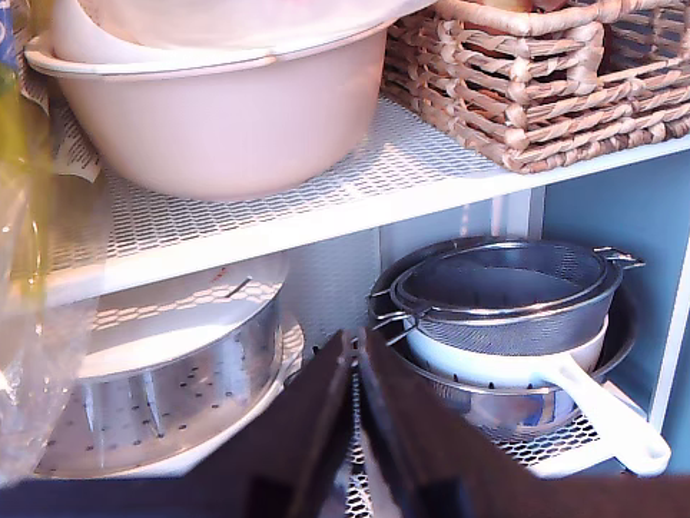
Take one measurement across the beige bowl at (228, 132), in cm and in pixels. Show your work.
Real size ≈ 19.5 cm
Edges: (79, 119), (374, 111)
Size in the image = √((374 - 79)² + (119 - 111)²) = 295 px
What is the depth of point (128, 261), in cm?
40.0
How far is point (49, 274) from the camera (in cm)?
39.2
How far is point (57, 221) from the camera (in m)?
0.423
